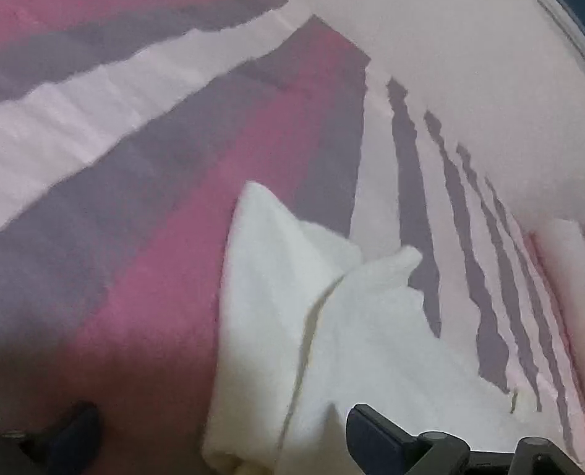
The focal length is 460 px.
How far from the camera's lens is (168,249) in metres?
0.203

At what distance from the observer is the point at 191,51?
381 mm

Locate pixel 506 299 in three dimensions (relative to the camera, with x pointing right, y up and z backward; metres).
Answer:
(0.274, -0.070, -0.542)

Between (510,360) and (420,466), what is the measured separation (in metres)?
0.392

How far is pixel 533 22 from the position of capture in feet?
2.788

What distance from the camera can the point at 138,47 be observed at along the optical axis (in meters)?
0.325

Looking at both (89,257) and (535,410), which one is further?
(535,410)

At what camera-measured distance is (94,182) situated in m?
0.199

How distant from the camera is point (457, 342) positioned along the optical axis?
0.351 m

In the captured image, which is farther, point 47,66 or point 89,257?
point 47,66

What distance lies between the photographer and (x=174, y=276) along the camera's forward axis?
0.194 meters

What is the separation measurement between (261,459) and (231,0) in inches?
25.41

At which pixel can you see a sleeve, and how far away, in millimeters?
(264, 318), 201 millimeters

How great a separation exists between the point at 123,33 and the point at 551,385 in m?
0.589

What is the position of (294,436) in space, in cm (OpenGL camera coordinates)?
(0.2, -7.4, -16.4)

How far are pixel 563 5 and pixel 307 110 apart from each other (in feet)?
2.943

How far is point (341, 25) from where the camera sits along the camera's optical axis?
0.927m

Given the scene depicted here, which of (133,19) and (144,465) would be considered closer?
(144,465)
